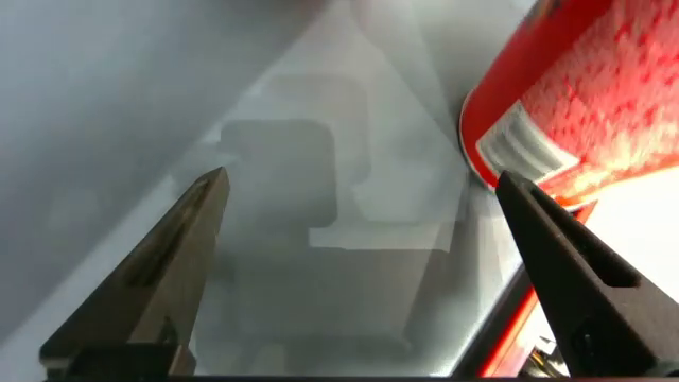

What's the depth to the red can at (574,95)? 9.3 cm
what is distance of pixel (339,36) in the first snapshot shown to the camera 16.5 cm
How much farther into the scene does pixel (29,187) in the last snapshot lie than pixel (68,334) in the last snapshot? 8.3 cm
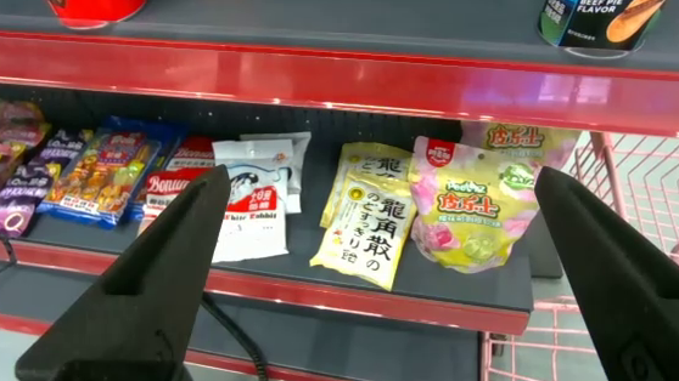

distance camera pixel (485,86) 25.8 cm
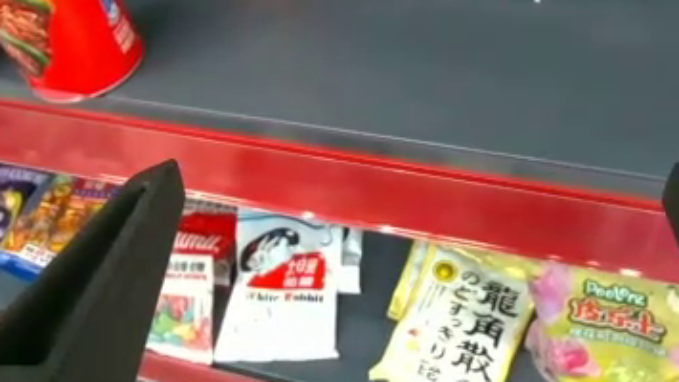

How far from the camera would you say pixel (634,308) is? 51.3 cm
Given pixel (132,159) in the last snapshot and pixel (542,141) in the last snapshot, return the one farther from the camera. Pixel (132,159) in the last snapshot
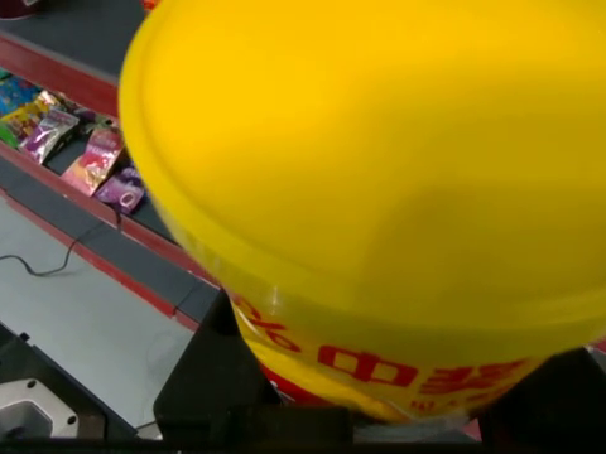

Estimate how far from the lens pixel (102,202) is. 91.7 cm
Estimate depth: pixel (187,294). 119.4 cm
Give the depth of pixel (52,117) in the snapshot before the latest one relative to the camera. 35.2 cm
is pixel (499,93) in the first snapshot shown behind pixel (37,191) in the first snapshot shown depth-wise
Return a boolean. False
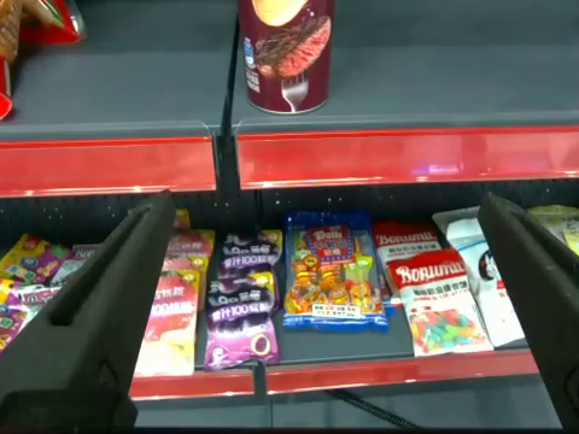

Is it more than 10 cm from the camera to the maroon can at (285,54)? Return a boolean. True
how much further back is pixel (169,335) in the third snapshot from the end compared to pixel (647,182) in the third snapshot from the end 45.0 cm
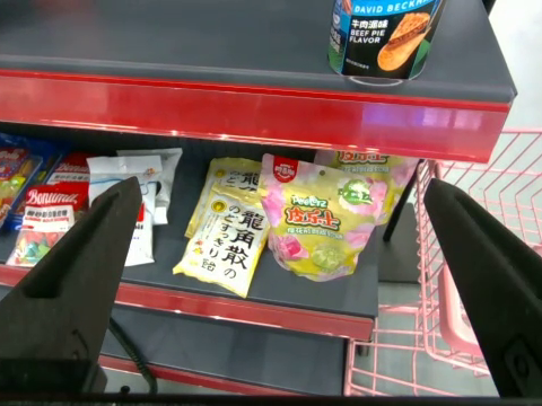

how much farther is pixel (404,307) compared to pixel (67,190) 33.5 cm
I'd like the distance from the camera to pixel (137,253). 63.3 cm
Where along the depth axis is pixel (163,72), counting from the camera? 25.5 cm
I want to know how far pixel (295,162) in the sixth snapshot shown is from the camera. 51.4 cm
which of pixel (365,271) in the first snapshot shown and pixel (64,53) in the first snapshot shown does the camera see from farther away Pixel (64,53) in the first snapshot shown
